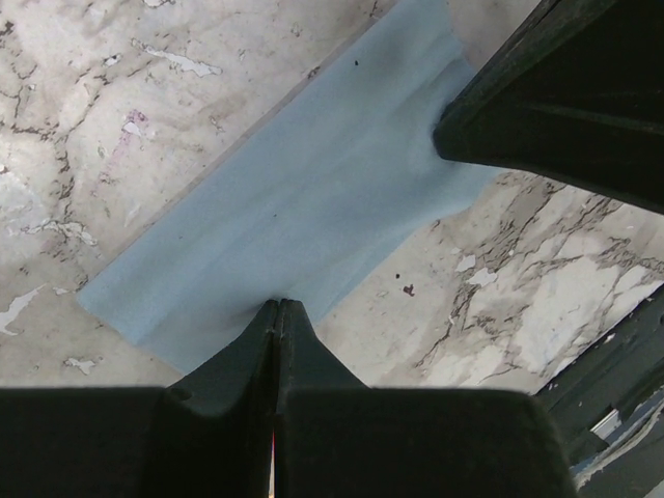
Of the surface at 660,279 and the surface at 259,372, which one is farther from the camera?
The surface at 660,279, by depth.
Say the depth of the surface at 617,256.
203 millimeters or so.
how far is it the surface at 560,386 to the light blue cloth located at 303,208
It may not be in the frame, in which case answer "not visible".
Close to 161 millimeters.
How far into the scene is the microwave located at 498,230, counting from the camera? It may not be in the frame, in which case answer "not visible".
not visible
